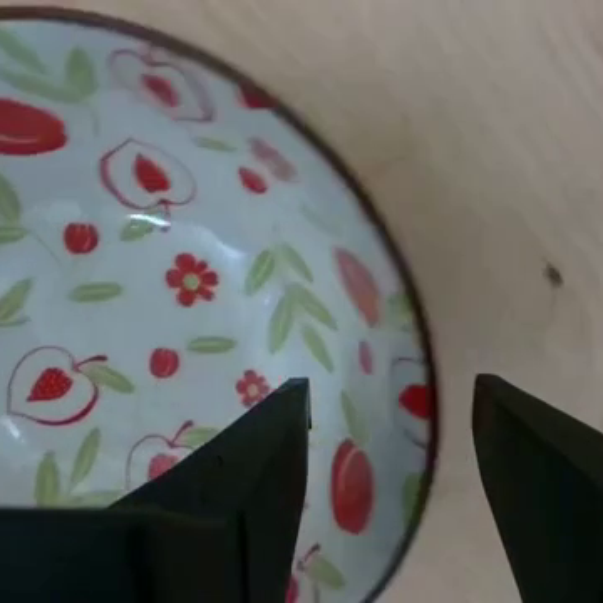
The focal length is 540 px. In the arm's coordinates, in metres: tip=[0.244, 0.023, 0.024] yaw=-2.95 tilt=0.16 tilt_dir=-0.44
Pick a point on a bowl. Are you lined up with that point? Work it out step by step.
Bowl: at (94, 248)
Spot straight below the gripper: (389, 344)
Error right in the picture: about -0.068 m
Error up in the picture: about 0.025 m
Picture right, in the arm's axes = (cos(yaw), sin(yaw)) = (cos(-2.95), sin(-2.95)) = (-0.982, -0.190)
Picture up, in the arm's axes = (-sin(yaw), cos(yaw)) = (0.190, -0.982)
Move = error right * picture right + error up * picture up = -0.068 * (-0.982, -0.190) + 0.025 * (0.190, -0.982) = (0.072, -0.012) m
Target = tip + move = (0.244, 0.023) + (0.072, -0.012) = (0.316, 0.011) m
Length of the move = sqrt(0.072^2 + (-0.012)^2) = 0.073 m
Lined up (within 0.02 m)? 0.073 >= 0.02, so no
